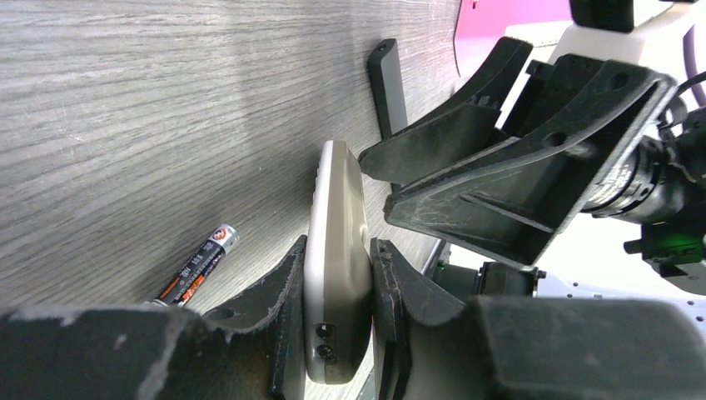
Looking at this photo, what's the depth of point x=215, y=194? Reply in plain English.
Point x=215, y=194 has a depth from the camera of 14.6 centimetres.
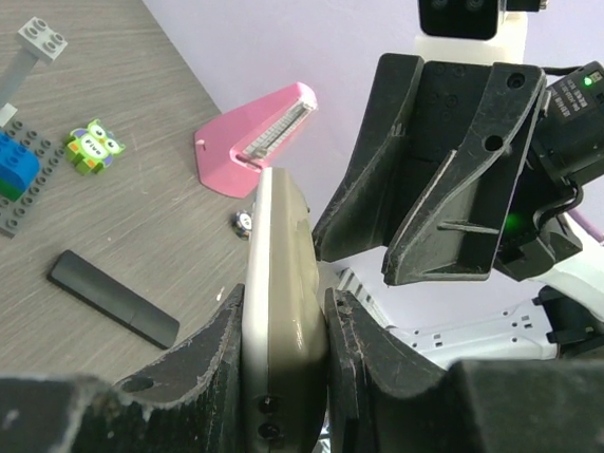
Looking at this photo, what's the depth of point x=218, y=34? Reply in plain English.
Point x=218, y=34 has a depth from the camera of 82.3 centimetres.
